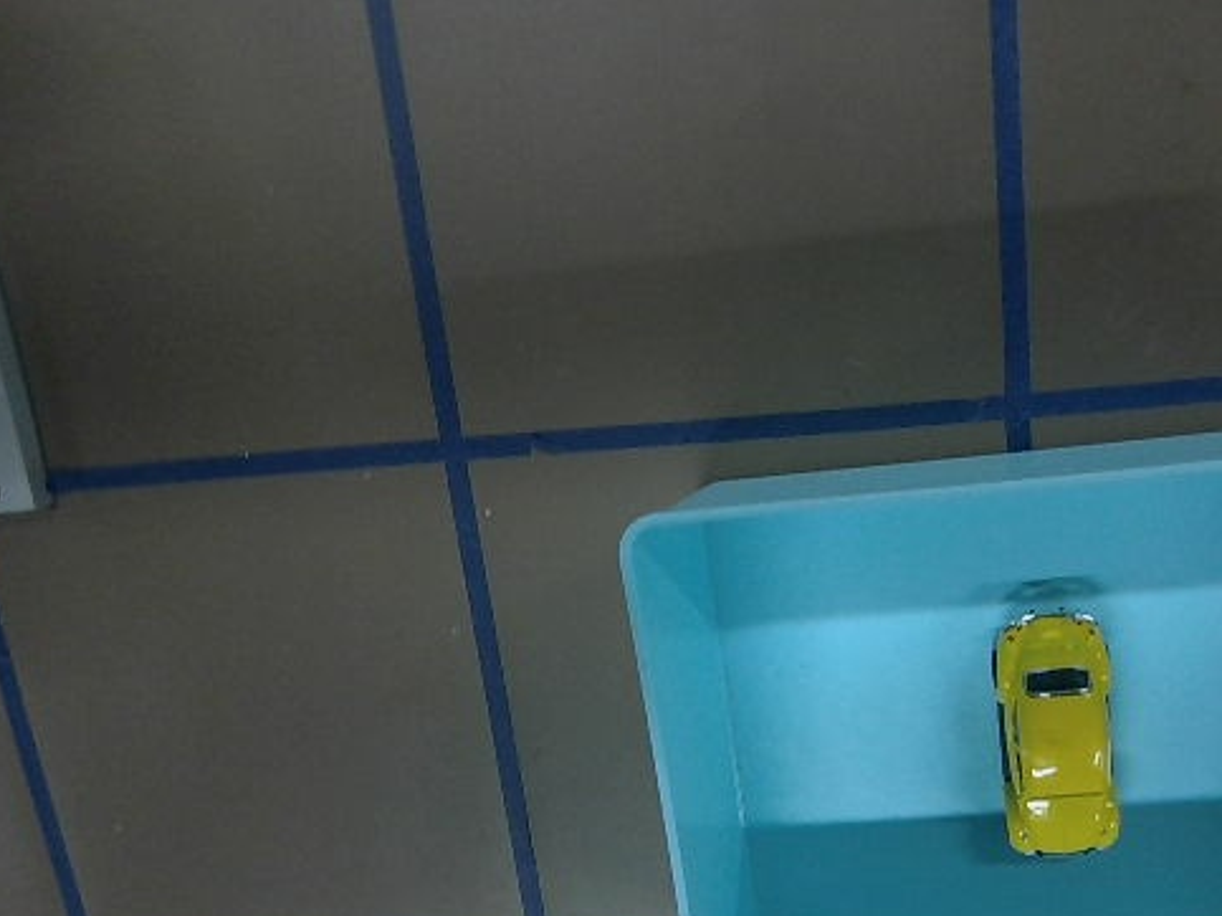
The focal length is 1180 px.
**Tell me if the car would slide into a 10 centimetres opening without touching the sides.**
yes

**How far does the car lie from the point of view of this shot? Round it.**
The depth is 48 centimetres.

